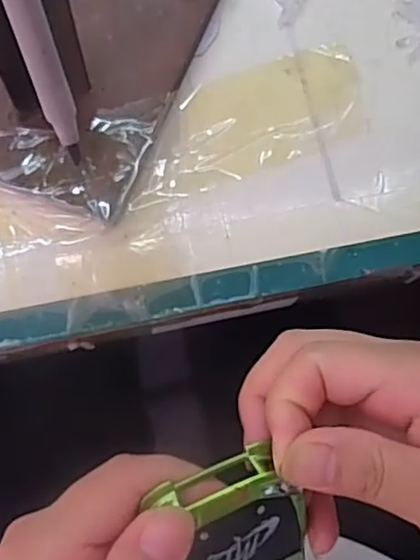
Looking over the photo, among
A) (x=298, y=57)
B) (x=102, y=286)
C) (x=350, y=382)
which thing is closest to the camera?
(x=350, y=382)

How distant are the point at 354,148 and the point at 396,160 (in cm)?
2.1

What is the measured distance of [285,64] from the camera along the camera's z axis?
33.0 centimetres

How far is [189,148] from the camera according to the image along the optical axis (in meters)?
0.315

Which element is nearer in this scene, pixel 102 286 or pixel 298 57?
pixel 102 286

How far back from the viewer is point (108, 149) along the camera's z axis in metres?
0.301

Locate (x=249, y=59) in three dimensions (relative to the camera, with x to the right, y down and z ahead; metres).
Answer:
(0.020, -0.114, 0.330)

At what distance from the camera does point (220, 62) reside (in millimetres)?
329

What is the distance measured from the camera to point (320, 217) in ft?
1.016

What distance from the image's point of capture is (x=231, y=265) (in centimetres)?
30.4

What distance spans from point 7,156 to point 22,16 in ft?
0.452

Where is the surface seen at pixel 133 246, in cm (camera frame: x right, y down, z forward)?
(-3.6, -1.6, 29.8)

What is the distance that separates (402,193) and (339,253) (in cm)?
4.5

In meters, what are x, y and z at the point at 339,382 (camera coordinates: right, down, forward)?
(0.038, 0.030, 0.191)

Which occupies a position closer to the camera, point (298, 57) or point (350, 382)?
point (350, 382)

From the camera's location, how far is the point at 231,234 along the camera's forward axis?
30.6 cm

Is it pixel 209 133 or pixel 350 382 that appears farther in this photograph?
pixel 209 133

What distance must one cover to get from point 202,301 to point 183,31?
0.449 ft

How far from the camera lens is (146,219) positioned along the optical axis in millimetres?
302

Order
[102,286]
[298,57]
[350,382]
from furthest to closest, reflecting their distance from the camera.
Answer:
[298,57]
[102,286]
[350,382]

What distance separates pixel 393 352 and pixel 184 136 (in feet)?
0.558

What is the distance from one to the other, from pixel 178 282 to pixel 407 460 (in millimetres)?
147

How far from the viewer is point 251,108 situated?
1.061 feet
